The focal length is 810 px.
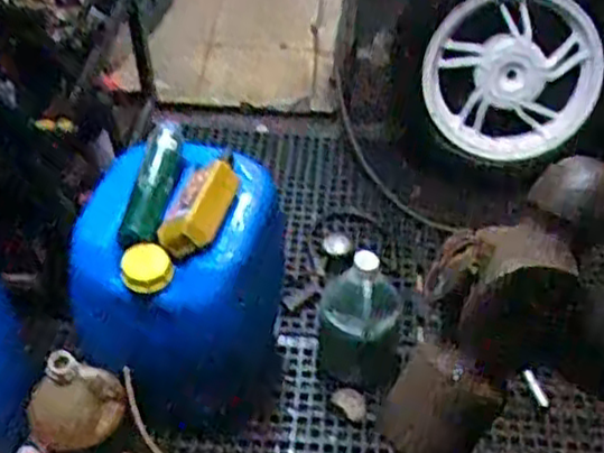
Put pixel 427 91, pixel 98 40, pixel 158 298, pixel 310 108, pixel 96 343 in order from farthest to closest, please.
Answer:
pixel 310 108 > pixel 427 91 > pixel 98 40 > pixel 96 343 > pixel 158 298

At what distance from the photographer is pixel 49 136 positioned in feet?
4.226

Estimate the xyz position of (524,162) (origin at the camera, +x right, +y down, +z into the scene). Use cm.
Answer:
(52.2, -15.1, 188.0)

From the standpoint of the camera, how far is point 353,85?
1.995 m

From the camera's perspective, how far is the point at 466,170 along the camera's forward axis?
198.0cm

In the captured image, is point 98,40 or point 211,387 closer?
point 211,387

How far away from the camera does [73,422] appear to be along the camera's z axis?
121.6 cm

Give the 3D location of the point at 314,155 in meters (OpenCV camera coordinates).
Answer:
(0.031, -0.179, 2.032)

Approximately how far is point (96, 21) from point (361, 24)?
66.8 centimetres

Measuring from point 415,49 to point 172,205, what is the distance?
853 millimetres

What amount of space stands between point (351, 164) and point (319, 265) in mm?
358

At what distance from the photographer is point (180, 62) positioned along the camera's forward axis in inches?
81.82

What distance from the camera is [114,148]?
71.48 inches

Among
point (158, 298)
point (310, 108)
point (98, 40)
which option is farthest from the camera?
point (310, 108)

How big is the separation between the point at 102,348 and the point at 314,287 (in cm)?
47.2

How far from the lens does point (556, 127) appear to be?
1802 mm

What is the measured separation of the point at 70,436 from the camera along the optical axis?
1.226 m

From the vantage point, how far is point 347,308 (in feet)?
4.433

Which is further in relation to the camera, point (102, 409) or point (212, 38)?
point (212, 38)

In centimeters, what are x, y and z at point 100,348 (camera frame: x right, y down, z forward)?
(-33.1, 19.9, 133.3)

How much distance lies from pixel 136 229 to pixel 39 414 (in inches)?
12.42

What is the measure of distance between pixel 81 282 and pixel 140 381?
0.830 feet

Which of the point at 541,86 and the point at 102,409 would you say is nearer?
the point at 102,409
